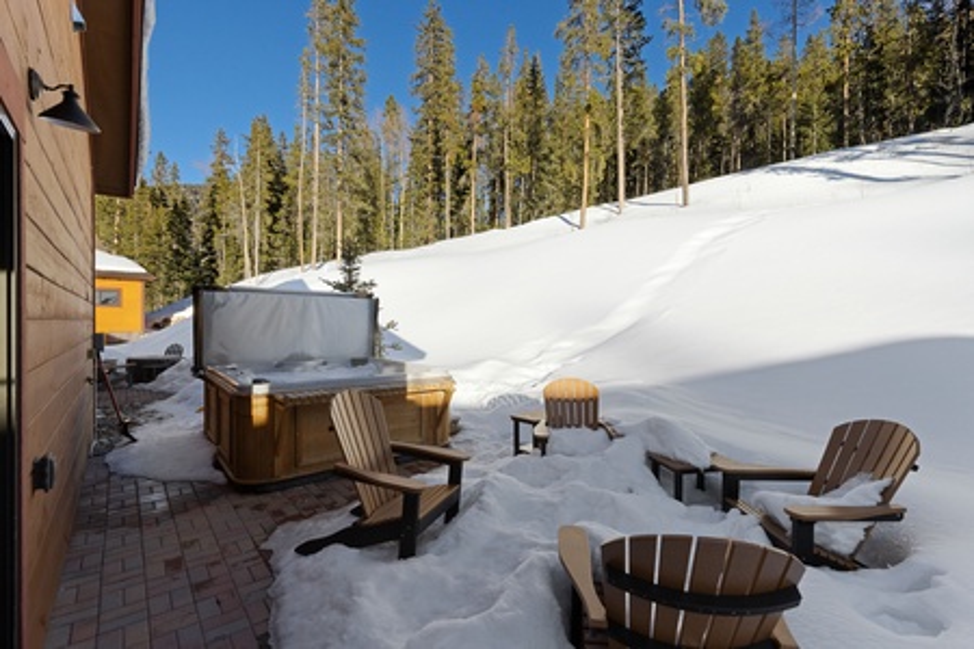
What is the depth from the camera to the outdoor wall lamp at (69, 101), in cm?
210.5
